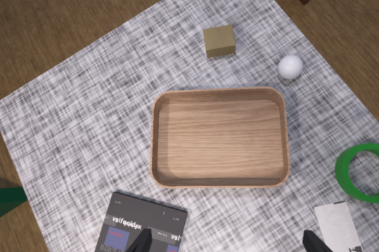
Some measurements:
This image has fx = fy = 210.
Prompt: Align with the ball: left or right? Tell me briefly.
Response: Right, as far as I can tell.

Prompt: Relative to the hand, does the card fall on the left or right? Tell me briefly.
Response: right

Prompt: Are your fingers closer to the tray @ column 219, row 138 or the block? Answer in a sentence.
Response: The closer one is the tray.

Prompt: How far to the left or right of where the gripper is pointing is the book? Tell me briefly.
Response: Looks like 6.4 inches to the left.

